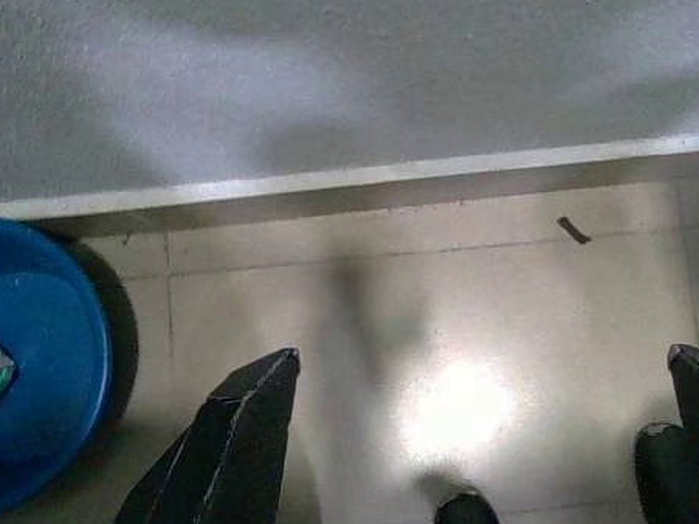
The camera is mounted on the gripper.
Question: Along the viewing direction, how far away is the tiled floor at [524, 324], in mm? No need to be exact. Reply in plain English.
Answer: Roughly 686 mm.

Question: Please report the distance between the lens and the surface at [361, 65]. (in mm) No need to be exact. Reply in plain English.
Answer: The camera is 413 mm from the surface at [361, 65].

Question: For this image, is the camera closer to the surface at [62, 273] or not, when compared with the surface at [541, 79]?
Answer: No

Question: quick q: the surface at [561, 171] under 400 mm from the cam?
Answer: No

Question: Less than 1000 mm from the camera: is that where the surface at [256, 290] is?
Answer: Yes

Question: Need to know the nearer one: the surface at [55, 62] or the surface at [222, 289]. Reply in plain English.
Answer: The surface at [55, 62], by the look of it.

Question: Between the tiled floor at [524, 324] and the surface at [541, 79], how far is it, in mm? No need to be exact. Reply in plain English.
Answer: I get 317 mm.

